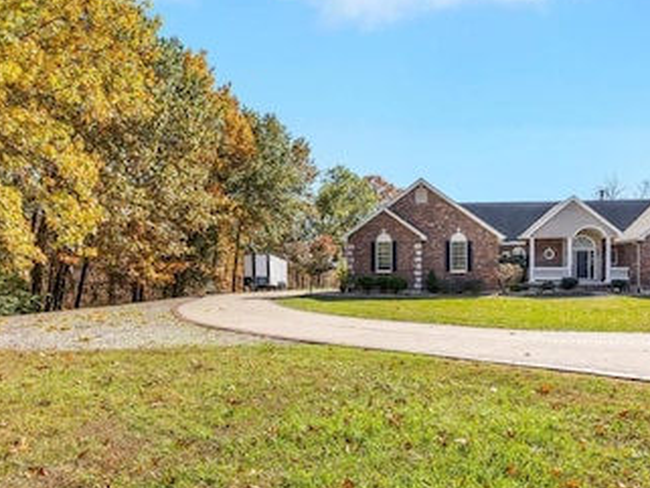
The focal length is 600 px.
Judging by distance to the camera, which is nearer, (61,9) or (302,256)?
(61,9)

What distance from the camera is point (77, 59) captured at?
13622 mm

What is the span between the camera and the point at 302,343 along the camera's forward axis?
10669 millimetres

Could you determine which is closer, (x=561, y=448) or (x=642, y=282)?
(x=561, y=448)

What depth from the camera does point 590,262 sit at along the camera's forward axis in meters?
31.1

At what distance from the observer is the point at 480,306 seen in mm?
19686

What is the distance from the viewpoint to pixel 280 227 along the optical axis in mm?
38999

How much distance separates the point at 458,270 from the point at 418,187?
4.51 m

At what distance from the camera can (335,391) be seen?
20.9ft

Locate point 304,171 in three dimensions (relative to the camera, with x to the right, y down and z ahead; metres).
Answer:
(-1.39, -5.47, 46.79)

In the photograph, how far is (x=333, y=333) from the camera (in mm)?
12499

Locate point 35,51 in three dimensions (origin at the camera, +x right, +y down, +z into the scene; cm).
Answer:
(-545, -362, 1209)

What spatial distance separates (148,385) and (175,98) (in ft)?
74.2

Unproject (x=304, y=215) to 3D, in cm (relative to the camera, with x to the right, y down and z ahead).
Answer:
(-142, -209, 4725)

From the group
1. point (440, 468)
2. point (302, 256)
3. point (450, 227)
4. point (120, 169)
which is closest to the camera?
point (440, 468)

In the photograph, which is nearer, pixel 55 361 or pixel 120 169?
pixel 55 361

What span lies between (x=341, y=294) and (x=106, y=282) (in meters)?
12.6

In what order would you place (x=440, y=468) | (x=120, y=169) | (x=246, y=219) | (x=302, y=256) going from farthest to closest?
(x=302, y=256)
(x=246, y=219)
(x=120, y=169)
(x=440, y=468)

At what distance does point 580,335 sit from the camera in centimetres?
1197

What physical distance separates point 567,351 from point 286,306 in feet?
40.1

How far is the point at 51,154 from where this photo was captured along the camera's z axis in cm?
1299

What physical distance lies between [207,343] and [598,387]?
6467 mm

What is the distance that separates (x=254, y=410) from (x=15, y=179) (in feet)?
46.4
